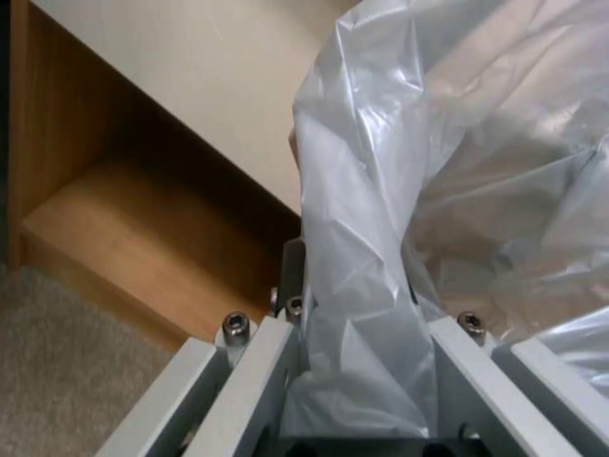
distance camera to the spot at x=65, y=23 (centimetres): 24.4
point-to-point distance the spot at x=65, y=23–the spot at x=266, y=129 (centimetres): 17.1
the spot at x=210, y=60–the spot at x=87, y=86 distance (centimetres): 23.6
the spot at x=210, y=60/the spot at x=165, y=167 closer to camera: spot at x=210, y=60
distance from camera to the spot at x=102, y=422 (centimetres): 37.2
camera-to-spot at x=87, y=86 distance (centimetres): 37.1
